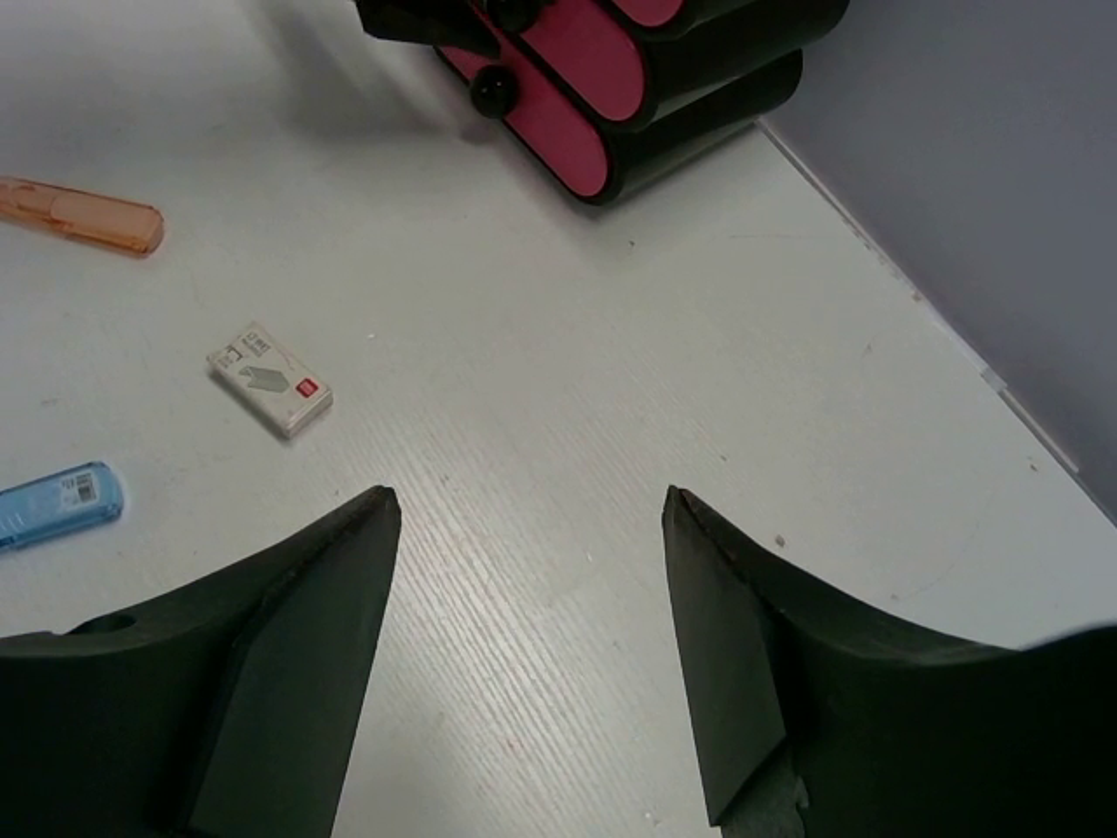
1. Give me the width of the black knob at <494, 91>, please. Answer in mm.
About 29 millimeters.
